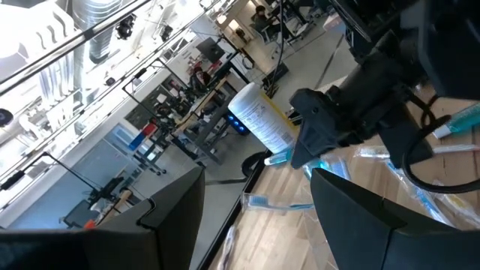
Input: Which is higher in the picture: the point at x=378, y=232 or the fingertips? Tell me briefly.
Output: In the picture, the fingertips appear higher than the point at x=378, y=232.
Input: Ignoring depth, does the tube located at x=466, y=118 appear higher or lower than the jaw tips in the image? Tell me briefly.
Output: In the image, the tube located at x=466, y=118 appears higher than the jaw tips.
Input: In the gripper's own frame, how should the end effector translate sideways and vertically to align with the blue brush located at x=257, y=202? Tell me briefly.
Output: Move the gripper 1.3 cm right and 15.8 cm down.
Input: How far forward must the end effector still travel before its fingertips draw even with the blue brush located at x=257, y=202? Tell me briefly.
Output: Around 21.0 cm to go.
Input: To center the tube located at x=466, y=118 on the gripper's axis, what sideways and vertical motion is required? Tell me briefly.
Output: You'd move 32.2 cm right and 4.0 cm down.
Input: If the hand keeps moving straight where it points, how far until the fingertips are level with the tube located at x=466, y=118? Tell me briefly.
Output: 24.8 cm.
